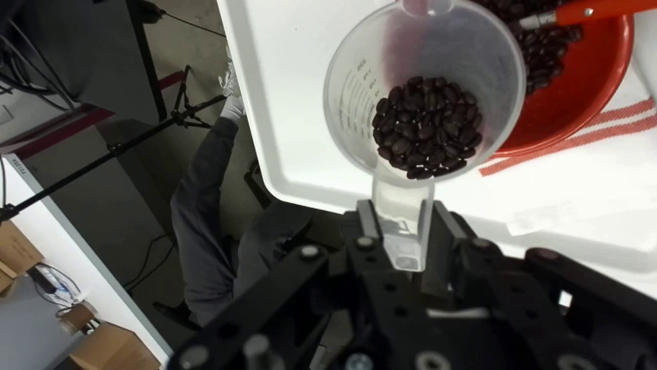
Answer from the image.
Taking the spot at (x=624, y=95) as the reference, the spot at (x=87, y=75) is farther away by 0.23 m.
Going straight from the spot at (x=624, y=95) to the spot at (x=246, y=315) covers 0.35 m.
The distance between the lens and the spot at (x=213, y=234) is 1.38 m.
